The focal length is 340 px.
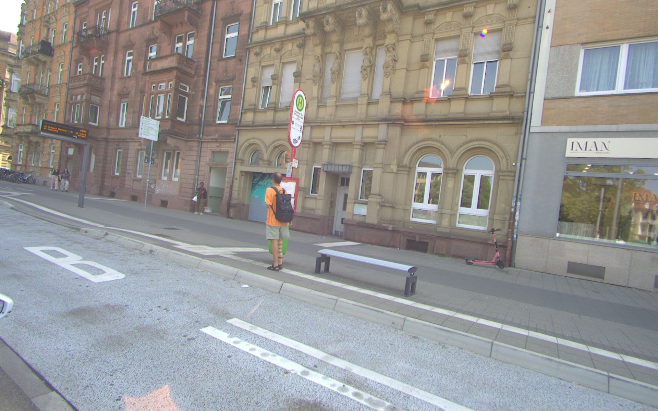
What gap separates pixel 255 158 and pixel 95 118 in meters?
18.4

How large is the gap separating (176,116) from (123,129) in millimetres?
7959

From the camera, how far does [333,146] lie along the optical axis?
15.0 metres

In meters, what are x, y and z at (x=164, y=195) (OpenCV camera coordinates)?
(-10.38, -1.19, 21.13)

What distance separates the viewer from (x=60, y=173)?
29990 millimetres

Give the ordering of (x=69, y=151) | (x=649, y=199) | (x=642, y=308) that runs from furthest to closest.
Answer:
(x=69, y=151), (x=649, y=199), (x=642, y=308)

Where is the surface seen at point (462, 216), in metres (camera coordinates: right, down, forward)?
(4.90, 0.08, 12.58)

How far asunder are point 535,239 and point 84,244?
40.9 feet

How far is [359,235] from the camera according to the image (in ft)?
45.0

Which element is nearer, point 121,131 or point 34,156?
point 121,131

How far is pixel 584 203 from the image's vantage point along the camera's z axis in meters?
14.9

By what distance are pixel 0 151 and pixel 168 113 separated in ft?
143

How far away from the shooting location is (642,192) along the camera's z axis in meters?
13.9

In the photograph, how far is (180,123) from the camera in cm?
1972

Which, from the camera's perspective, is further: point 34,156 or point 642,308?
point 34,156

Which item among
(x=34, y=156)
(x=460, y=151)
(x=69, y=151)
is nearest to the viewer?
(x=460, y=151)

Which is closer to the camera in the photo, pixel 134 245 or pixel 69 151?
pixel 134 245

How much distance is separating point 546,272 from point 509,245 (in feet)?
4.26

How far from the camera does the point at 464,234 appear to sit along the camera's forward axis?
1207cm

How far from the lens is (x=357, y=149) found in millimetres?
14045

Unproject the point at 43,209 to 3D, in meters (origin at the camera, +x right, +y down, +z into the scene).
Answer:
(-10.48, -0.20, 12.33)

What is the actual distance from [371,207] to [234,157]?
877cm

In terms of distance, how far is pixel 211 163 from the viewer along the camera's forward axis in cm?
1930
